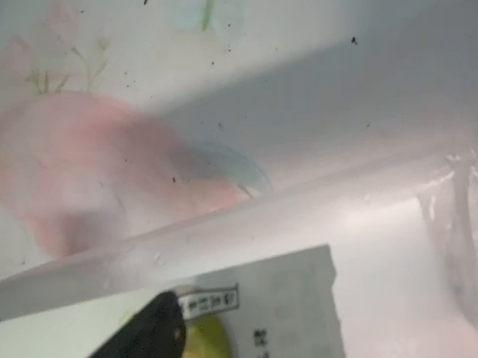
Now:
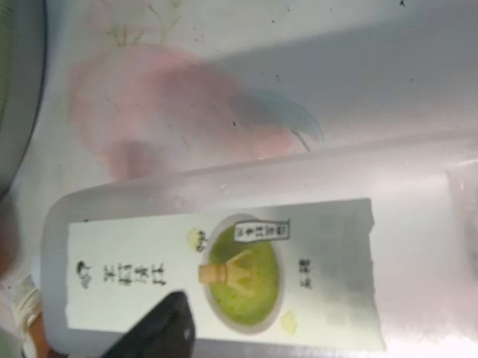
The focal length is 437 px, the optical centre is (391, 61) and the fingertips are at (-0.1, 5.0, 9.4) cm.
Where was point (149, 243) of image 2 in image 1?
[77, 337]
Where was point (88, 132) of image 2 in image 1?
[9, 193]
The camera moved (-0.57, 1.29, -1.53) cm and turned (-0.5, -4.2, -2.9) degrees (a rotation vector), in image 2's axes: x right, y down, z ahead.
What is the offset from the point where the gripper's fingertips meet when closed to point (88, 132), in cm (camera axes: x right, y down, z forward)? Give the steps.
Match in image 1: (9, 193)
Lens distortion: small, but non-square pixels can throw off triangulation
Estimated depth ≈ 25.0 cm
Right of the camera ≈ -17.4 cm
Down from the camera ≈ 3.8 cm
Offset = (right, down, depth) − fingertips = (-17.4, 3.8, 25.0) − (-0.1, 5.0, 9.4) = (-17.3, -1.2, 15.6) cm
Between the fingers? no
